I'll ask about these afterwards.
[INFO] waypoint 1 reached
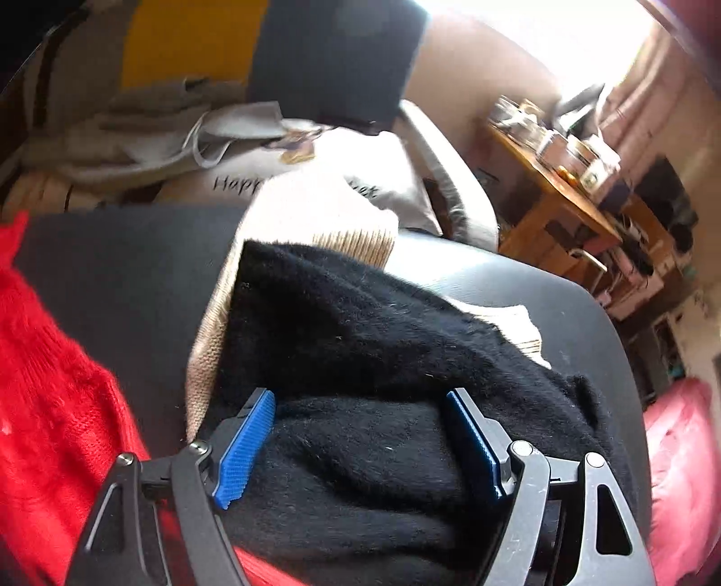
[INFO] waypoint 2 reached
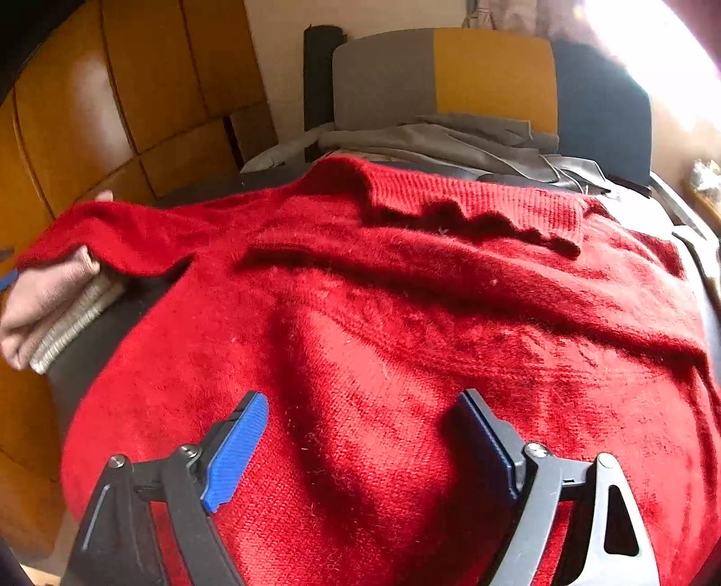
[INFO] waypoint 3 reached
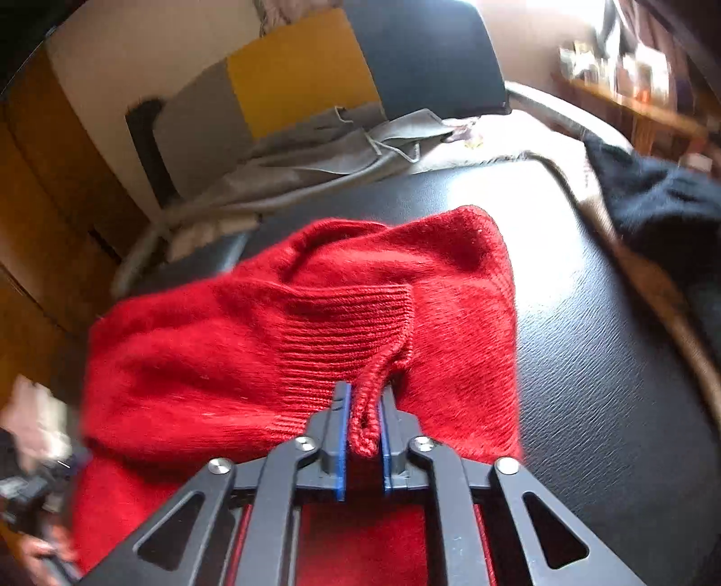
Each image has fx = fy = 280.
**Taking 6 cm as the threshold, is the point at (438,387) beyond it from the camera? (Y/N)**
Y

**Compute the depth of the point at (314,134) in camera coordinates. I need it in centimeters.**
57.3 cm

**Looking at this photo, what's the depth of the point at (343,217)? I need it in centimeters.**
26.8 cm

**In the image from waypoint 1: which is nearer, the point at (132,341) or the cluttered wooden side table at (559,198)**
The point at (132,341)

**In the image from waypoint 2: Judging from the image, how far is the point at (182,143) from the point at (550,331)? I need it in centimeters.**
122.3 cm

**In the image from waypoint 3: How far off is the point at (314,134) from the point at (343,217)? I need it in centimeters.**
47.0 cm

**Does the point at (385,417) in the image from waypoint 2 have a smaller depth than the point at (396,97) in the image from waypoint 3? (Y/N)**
Y

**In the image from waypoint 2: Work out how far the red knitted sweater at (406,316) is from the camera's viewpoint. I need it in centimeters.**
15.0 cm

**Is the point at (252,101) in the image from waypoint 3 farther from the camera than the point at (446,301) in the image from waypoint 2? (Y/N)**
Y

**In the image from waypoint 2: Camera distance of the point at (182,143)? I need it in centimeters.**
76.4 cm

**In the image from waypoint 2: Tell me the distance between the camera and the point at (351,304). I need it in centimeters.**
16.1 cm

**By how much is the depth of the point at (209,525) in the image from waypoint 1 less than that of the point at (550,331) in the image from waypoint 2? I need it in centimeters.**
8.2 cm

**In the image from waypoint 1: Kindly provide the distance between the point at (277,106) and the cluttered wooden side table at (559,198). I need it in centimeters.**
71.7 cm

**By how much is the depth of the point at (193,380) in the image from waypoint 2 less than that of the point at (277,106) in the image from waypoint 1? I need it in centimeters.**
28.2 cm

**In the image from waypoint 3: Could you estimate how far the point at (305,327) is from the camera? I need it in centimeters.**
15.1 cm

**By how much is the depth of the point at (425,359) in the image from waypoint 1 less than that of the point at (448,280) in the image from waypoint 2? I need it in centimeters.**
3.6 cm

